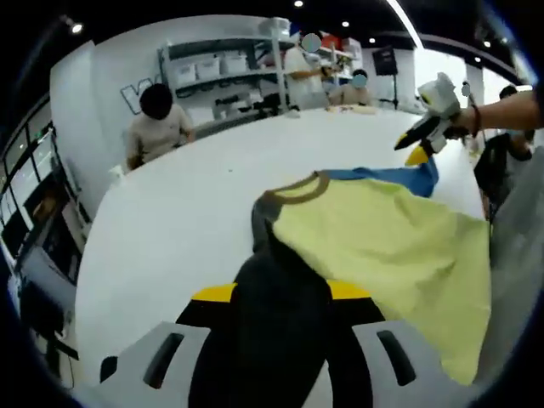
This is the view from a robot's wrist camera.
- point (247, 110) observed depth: 84.9 in.
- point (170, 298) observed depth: 7.1 in.
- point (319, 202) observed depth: 11.8 in.
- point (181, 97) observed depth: 76.8 in.
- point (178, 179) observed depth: 19.1 in.
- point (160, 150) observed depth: 41.7 in.
